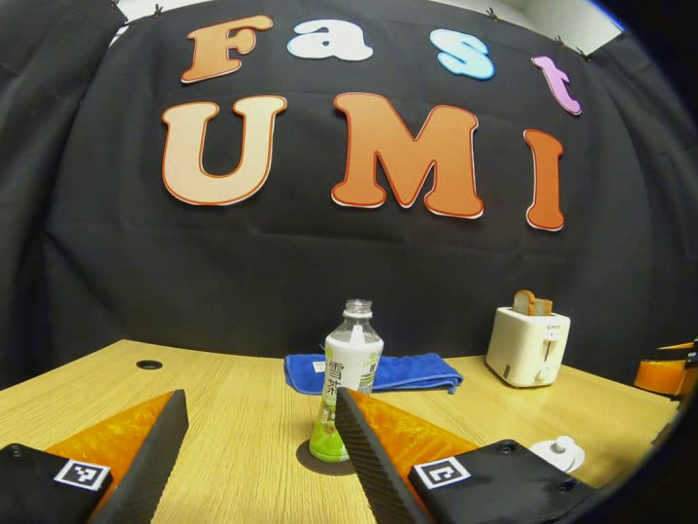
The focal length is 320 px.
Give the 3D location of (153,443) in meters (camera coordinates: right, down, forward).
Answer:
(-0.060, 0.073, 0.073)

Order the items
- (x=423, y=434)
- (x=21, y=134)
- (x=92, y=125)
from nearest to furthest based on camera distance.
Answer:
(x=423, y=434), (x=21, y=134), (x=92, y=125)

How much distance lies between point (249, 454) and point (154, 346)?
0.425m

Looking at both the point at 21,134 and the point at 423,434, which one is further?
the point at 21,134

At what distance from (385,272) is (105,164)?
27.03 inches

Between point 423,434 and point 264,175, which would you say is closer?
point 423,434

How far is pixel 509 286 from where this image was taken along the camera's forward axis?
68.8cm

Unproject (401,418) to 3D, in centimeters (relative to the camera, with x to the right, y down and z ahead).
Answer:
(2.6, 7.1, 11.3)

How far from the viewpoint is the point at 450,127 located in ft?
2.088

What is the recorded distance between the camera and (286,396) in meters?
0.435

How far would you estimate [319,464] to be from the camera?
0.263 meters

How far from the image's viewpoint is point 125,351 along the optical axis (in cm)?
48.2

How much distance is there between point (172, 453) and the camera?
0.288ft

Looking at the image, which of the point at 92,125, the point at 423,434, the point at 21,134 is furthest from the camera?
the point at 92,125

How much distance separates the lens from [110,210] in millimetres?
516

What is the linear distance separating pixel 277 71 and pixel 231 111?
16.6 centimetres

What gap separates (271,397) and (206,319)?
0.830 feet

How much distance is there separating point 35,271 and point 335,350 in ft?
2.350

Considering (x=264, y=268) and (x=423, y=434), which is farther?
(x=264, y=268)

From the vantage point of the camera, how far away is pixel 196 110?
55.7 cm

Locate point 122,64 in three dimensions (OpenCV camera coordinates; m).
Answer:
(-0.576, -0.658, 0.533)

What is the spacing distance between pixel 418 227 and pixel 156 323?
595 mm

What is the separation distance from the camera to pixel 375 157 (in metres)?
0.601
